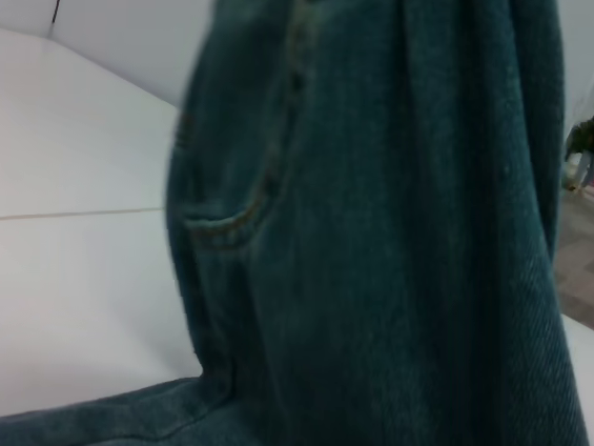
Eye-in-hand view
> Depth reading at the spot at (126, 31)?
That's 948 mm.
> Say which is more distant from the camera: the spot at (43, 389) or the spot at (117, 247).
The spot at (117, 247), I'd say.
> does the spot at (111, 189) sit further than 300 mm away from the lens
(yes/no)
Yes.
